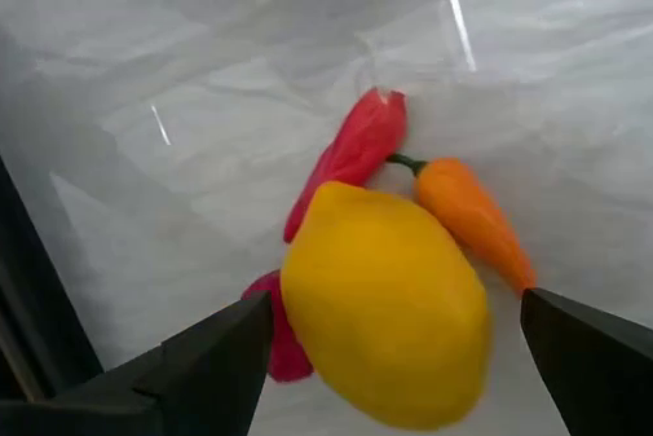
Reading the image from its left edge, does the orange chili seen at (477, 224) come later than the red chili seen at (352, 154)? Answer in JSON.
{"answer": "yes"}

If the orange chili seen at (477, 224) were moved to the other side of the red chili seen at (352, 154), which way would it travel in the picture, right or left? Answer in JSON.
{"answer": "left"}

Taking image rows numbered from the bottom, is the row of the orange chili seen at (477, 224) minus the row of the red chili seen at (352, 154) negative or positive? Answer in JSON.
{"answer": "negative"}

